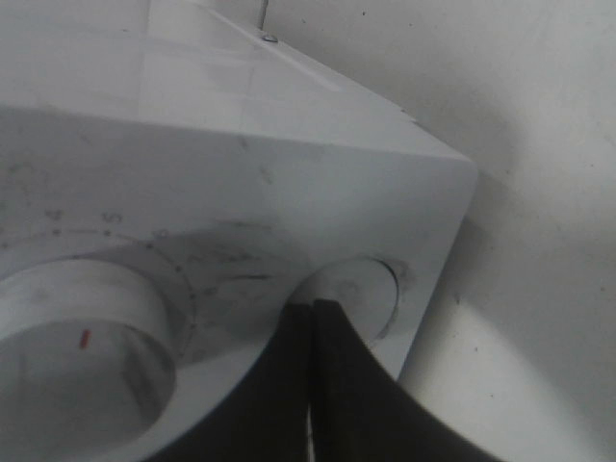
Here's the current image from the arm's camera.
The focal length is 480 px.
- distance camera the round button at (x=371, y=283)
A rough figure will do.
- It's roughly 0.13 meters from the lens.
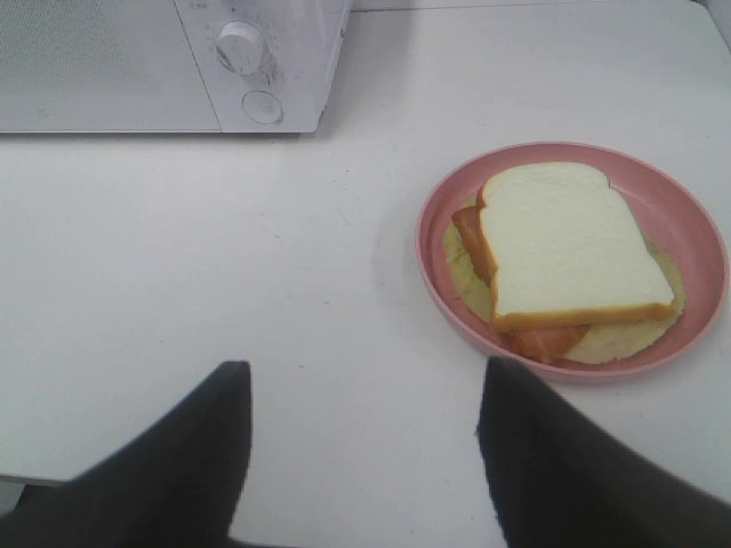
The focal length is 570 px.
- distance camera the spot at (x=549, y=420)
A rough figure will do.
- It's roughly 0.09 meters from the lens.
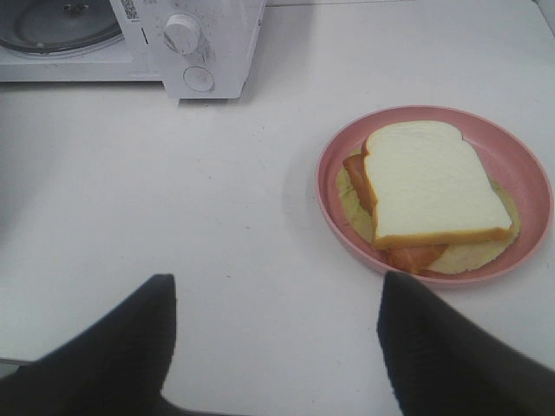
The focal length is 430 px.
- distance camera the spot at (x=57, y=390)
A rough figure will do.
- It's roughly 0.07 meters from the lens.
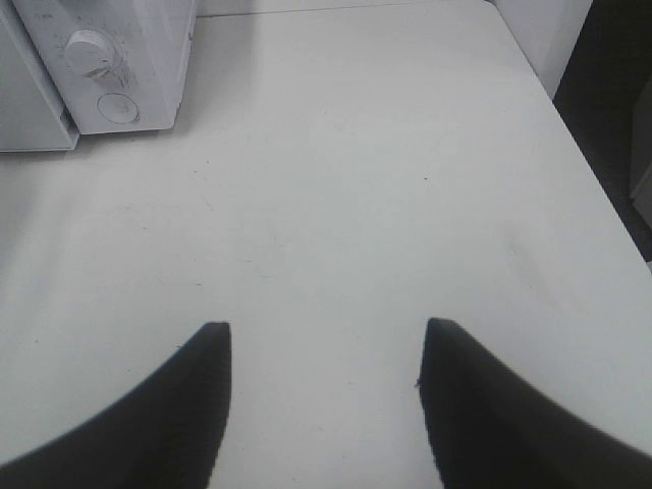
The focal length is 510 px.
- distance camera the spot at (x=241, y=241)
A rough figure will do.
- It's roughly 0.44 meters from the lens.
